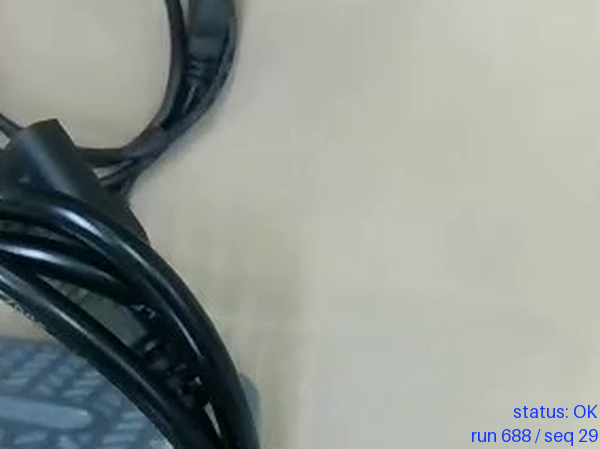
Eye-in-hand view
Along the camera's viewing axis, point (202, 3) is 31 cm out.
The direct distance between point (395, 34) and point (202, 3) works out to 9 cm.
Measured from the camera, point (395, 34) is 34 cm away.
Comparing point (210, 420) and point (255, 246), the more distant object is point (255, 246).
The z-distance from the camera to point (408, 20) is 33 cm.
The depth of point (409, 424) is 37 cm.
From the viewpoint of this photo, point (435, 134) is 34 cm away.
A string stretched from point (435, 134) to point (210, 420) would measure 23 cm.
